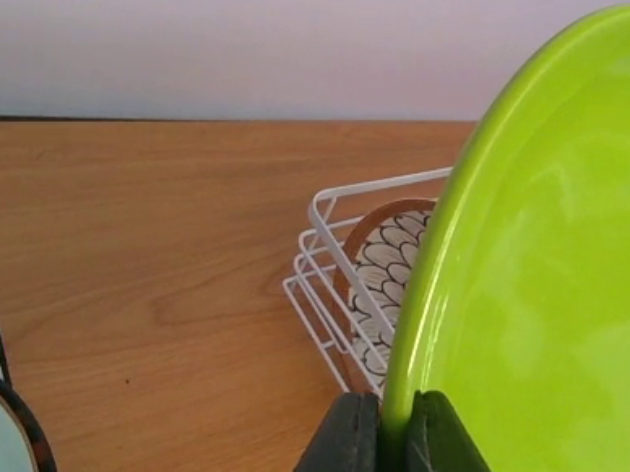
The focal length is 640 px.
Prompt: Which would the camera see as farther away: the spot at pixel (x=526, y=386) or the spot at pixel (x=52, y=385)?
Response: The spot at pixel (x=52, y=385)

Prompt: The spot at pixel (x=4, y=377) and the spot at pixel (x=104, y=343): which one is nearer to the camera?
Response: The spot at pixel (x=4, y=377)

Prompt: Distance between the spot at pixel (x=317, y=274) and the spot at pixel (x=52, y=385) please
Give it in cm.
Response: 20.9 cm

